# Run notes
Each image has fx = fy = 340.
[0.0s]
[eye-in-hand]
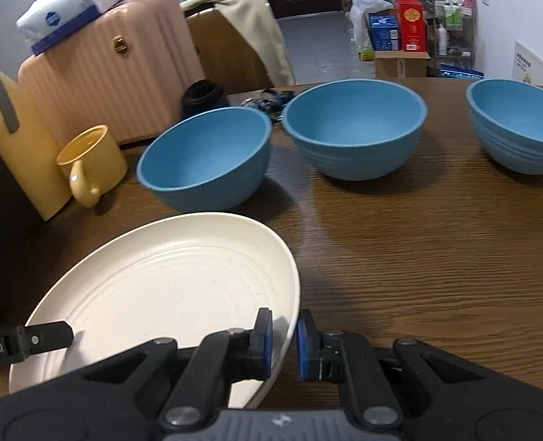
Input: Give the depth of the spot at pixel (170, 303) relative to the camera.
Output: Maybe 7.6 inches.
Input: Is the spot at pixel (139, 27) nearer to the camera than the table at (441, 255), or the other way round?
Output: The table at (441, 255).
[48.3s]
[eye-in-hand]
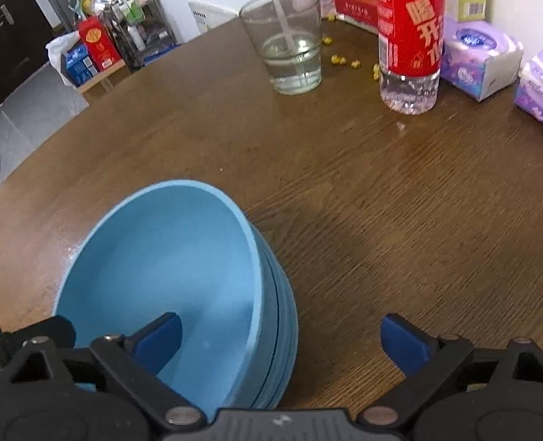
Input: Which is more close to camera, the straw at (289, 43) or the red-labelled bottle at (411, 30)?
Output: The red-labelled bottle.
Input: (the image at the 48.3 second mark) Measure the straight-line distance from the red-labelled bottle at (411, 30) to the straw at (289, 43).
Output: Best guess: 5.2 inches.
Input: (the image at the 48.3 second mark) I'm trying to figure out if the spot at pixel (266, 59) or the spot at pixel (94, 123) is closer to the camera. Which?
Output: The spot at pixel (266, 59) is the nearer one.
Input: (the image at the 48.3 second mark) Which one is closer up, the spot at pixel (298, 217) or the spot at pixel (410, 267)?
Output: The spot at pixel (410, 267) is the nearer one.
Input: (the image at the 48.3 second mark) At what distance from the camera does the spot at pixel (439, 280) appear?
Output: Roughly 8.9 inches from the viewpoint.
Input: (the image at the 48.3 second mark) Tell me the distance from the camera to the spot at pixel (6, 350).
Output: 4.1 inches, roughly.
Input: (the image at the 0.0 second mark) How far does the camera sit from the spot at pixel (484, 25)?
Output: The camera is 51.2 inches from the spot at pixel (484, 25).
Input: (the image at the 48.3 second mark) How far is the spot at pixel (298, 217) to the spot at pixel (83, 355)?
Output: 8.8 inches or so.
